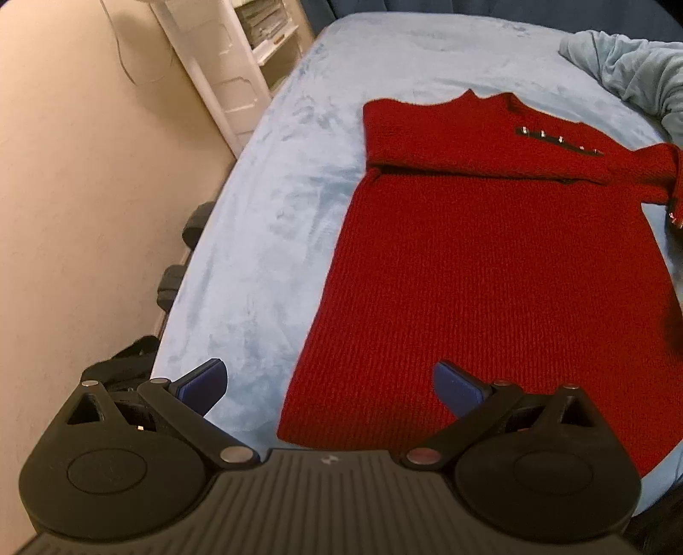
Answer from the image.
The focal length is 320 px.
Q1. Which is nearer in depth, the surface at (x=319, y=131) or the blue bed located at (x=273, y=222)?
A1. The blue bed located at (x=273, y=222).

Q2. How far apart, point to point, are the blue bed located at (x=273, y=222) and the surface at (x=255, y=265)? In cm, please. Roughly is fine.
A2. About 7 centimeters.

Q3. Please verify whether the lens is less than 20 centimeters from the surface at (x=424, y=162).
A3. No.

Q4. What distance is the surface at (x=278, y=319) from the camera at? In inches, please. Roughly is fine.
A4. About 14 inches.

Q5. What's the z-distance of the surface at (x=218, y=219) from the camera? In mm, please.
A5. About 482 millimeters.

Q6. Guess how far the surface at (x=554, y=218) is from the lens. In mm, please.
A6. About 344 millimeters.

